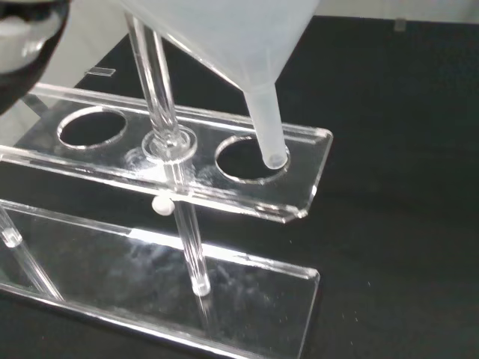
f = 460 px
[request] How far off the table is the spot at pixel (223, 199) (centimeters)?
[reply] 17.7
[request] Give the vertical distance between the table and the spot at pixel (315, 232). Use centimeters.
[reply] 0.0
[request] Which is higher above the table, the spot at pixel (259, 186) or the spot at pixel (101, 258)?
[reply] spot at pixel (259, 186)
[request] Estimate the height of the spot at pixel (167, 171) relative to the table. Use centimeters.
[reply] 17.9
